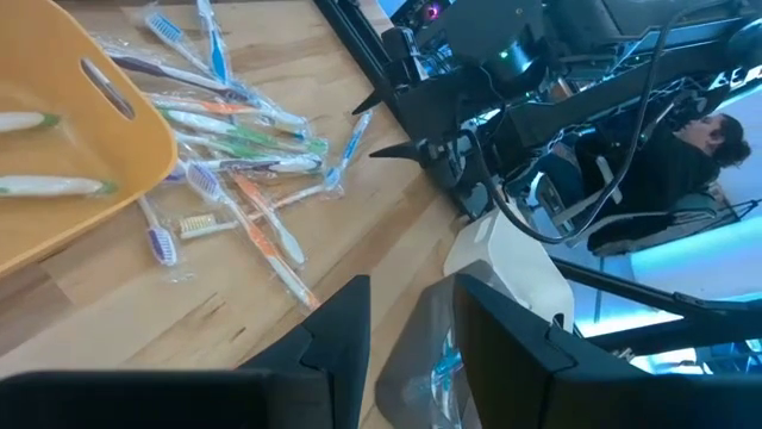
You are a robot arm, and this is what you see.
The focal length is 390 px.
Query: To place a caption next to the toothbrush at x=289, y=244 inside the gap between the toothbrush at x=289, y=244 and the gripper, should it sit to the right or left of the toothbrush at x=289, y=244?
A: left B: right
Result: B: right
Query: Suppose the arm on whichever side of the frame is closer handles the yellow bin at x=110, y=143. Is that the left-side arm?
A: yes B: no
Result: A: yes
